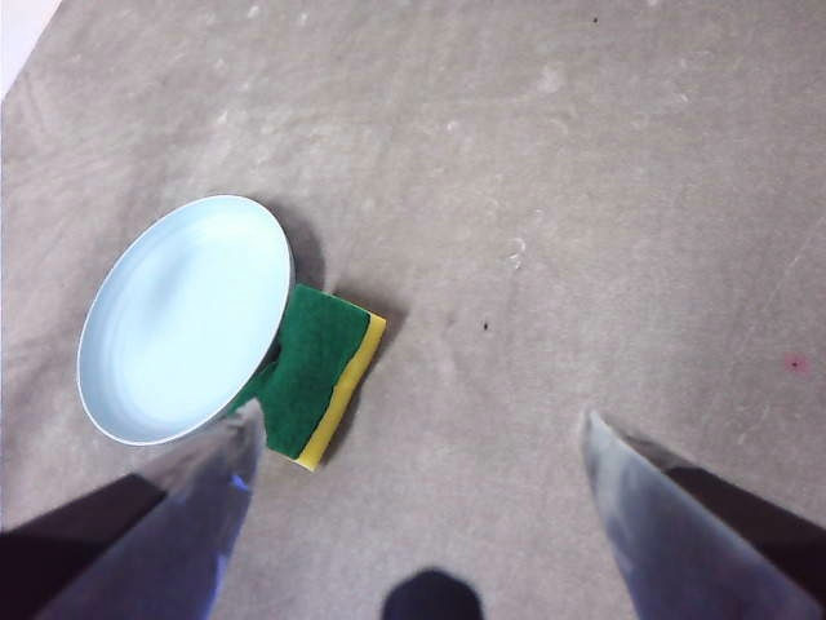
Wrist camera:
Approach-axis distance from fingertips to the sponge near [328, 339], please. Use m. 0.209 m or so.
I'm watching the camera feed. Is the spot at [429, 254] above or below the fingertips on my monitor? In the image, the spot at [429, 254] is above the fingertips.
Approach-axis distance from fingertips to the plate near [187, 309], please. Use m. 0.313 m or so.
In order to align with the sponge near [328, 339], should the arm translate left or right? From what I can see, left.
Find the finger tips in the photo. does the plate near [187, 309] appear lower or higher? In the photo, the plate near [187, 309] appears higher than the finger tips.
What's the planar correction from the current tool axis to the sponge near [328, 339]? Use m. Go 0.057 m to the left and 0.073 m down.
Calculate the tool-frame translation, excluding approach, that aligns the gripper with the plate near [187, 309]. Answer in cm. Aligning the claw with the plate near [187, 309] in gripper coordinates takes 18.4 cm to the left and 9.5 cm down.
